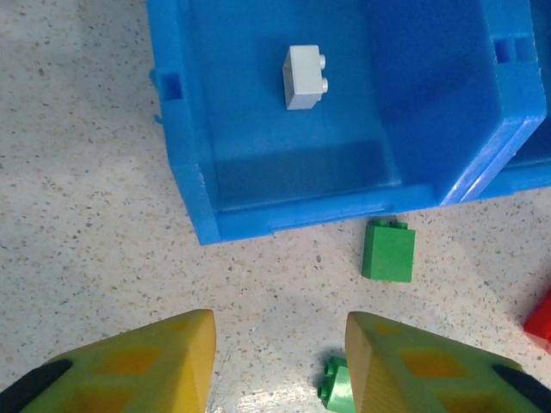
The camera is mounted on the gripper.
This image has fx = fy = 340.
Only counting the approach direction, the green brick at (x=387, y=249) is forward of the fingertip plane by 0.131 metres.
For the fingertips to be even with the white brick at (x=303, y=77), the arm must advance 0.160 metres.
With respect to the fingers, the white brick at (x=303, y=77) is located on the right.
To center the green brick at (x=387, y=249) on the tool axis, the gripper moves 0.076 metres right and 0.063 metres down.
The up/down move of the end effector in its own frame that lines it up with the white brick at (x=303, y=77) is 0.049 metres up.
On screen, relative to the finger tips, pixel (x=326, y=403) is lower.
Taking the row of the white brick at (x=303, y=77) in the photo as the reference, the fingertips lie below it.
